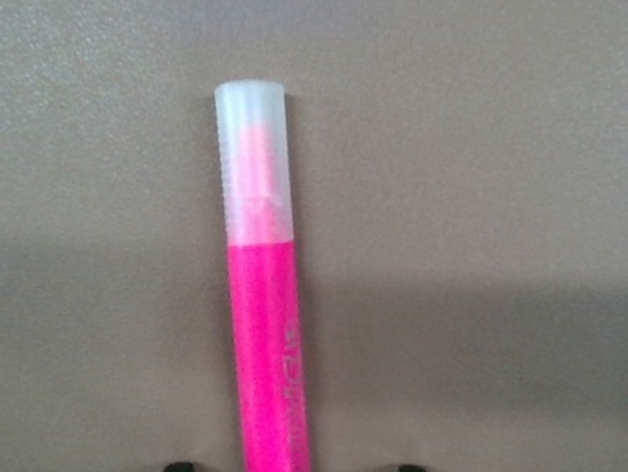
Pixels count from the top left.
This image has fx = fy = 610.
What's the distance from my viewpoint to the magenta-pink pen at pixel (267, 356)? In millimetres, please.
135 mm
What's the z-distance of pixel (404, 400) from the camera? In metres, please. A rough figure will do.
0.15 m
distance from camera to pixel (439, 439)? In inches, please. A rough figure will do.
6 in
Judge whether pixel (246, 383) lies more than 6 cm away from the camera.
Yes
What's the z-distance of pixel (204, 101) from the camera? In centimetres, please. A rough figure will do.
14 cm
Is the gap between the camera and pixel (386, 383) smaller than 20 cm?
Yes
